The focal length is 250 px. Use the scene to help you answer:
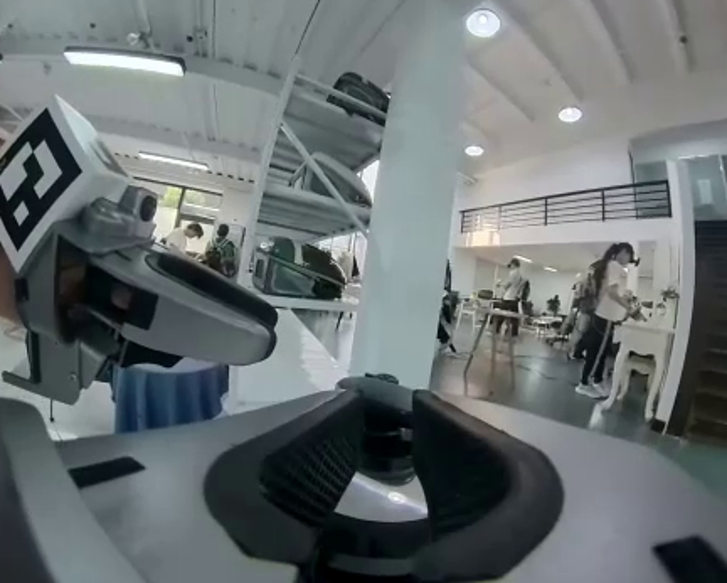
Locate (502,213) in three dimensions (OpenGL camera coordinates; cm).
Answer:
(376.3, 208.5, -609.9)

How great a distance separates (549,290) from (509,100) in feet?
16.22

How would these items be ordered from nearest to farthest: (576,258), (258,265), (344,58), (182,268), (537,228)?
(182,268) < (258,265) < (344,58) < (576,258) < (537,228)

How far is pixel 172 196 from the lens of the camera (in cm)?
420.8

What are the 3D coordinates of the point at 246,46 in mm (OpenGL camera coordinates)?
(-1035, 2003, -1482)

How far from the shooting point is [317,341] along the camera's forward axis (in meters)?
1.95

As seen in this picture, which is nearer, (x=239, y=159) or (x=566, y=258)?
(x=239, y=159)

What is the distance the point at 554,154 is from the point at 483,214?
99.28 inches

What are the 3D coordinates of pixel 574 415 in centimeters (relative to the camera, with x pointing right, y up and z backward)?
(166.4, -104.7, -158.0)

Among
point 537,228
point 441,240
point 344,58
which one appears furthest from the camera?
point 537,228

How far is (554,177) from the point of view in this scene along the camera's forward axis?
493.9 cm

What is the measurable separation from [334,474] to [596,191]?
7.03m

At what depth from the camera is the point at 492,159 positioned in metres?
6.24

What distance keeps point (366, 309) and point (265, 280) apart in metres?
0.44

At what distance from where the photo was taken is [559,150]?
4.75 meters

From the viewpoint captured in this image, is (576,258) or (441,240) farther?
(576,258)

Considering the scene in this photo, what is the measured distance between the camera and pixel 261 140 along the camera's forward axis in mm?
3265

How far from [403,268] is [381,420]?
695 mm

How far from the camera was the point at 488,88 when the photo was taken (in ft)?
15.08

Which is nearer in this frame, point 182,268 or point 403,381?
point 182,268

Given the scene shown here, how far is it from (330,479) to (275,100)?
2.96 metres

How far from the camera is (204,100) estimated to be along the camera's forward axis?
2.29 meters

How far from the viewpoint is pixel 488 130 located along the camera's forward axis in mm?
6115
